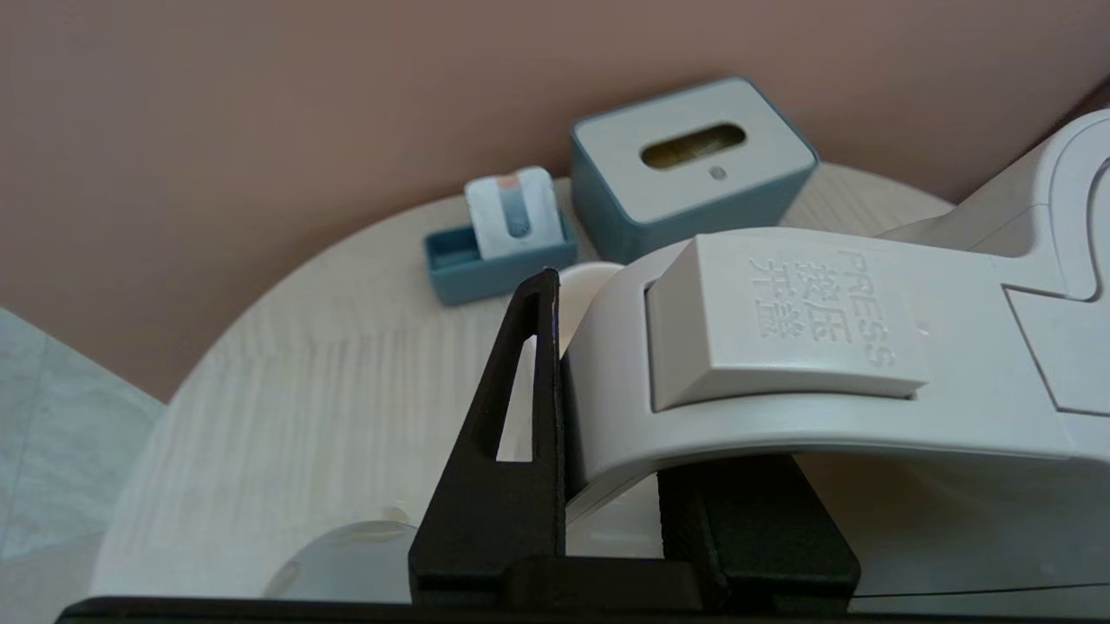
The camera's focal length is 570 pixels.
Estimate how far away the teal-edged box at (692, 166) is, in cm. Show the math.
Actual span ≈ 20.2 cm
Edge pixels: (572, 198), (803, 138)
Span in the image = √((803 − 572)² + (198 − 138)²) = 239 px
Distance = focal length × actual span / span in the image = 570 × 20.2 / 239 = 48.2 cm
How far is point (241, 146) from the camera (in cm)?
45.3
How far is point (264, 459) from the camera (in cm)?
41.1
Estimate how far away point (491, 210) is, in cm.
47.9
